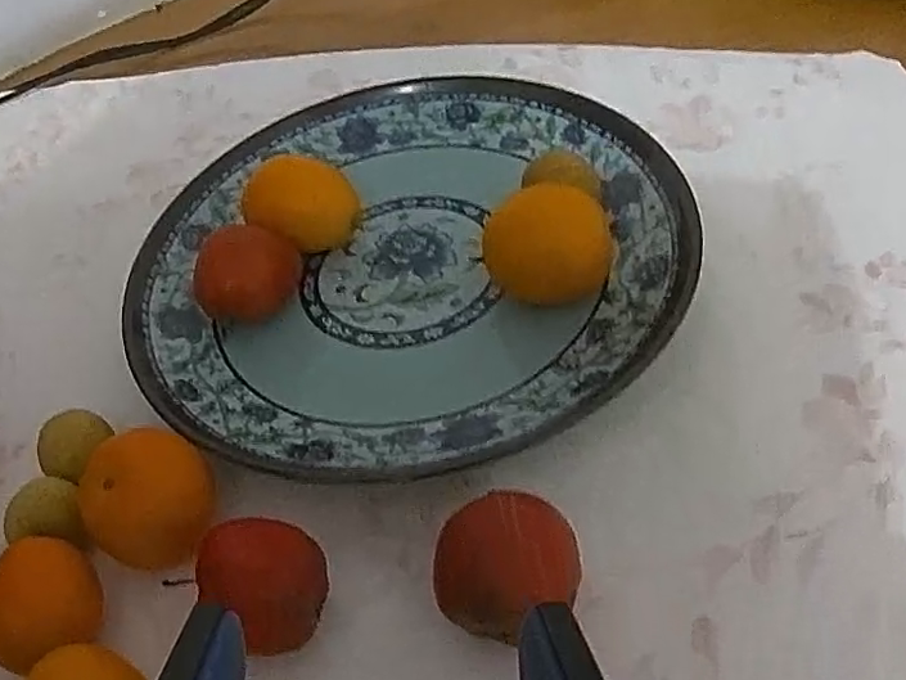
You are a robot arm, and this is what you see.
larger camera distance the orange @ (37, 598) or the blue-patterned plate @ (401, 365)	blue-patterned plate
measured depth of the red apple @ (258, 568) (mm)	165
